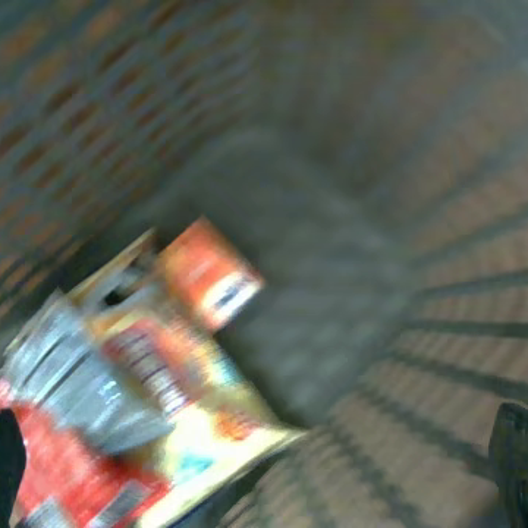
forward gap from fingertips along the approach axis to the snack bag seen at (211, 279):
25.7 centimetres
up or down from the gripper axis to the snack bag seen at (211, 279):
down
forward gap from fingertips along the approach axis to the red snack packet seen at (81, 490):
15.1 centimetres
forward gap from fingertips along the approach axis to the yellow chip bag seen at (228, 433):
18.0 centimetres
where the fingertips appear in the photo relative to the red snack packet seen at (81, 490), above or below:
above
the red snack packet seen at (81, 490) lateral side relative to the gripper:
left
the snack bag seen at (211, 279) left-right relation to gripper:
left
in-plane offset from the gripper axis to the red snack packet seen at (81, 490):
left: 12.2 centimetres; down: 20.8 centimetres
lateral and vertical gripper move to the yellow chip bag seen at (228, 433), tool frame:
left: 2.3 centimetres; down: 18.3 centimetres
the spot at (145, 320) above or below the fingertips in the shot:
above
